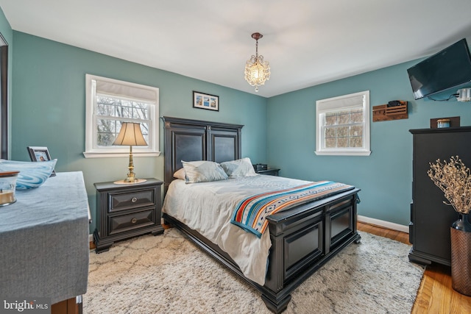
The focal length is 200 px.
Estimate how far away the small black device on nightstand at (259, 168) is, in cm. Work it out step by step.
Edges: (253, 168), (267, 166)
Actual size ≈ 31.9 cm
Size in the image = √((267 - 253)² + (168 - 166)²) = 14 px
Distance from the camera = focal length · actual size / size in the image = 200 · 31.9 / 14 = 455.7 cm
